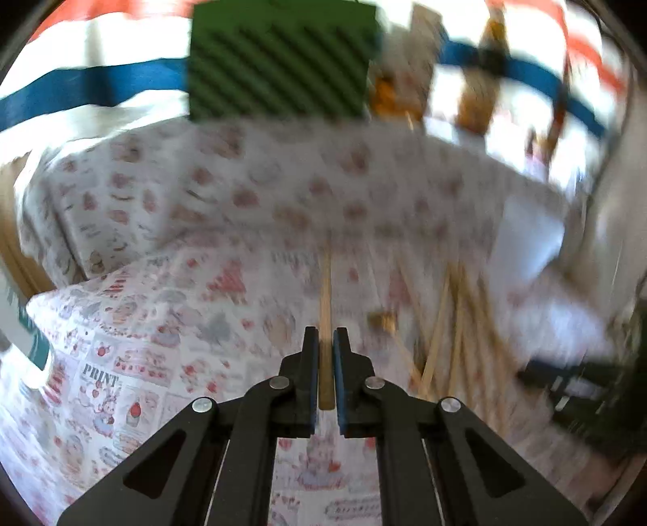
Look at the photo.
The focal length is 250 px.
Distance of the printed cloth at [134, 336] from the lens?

About 17.5 centimeters.

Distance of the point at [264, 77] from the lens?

About 16.5 centimeters.

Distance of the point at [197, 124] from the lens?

About 20.0 centimeters.

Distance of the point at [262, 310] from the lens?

About 21.5 centimeters.

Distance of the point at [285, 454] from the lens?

About 12.8 centimeters.

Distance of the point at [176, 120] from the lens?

About 19.7 centimeters.

